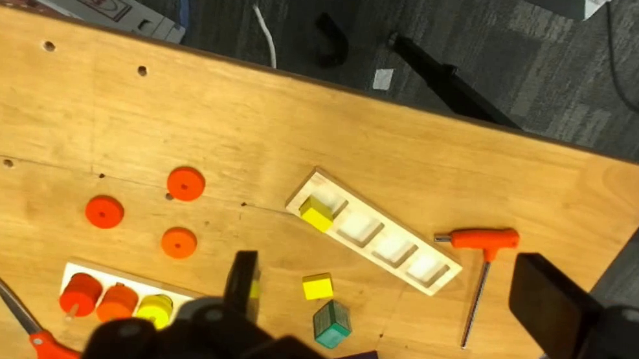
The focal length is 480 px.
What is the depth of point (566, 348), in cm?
12.9
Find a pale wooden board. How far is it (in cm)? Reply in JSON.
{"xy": [320, 184], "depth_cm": 48.5}
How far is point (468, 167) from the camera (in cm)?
49.1
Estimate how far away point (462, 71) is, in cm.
134.0
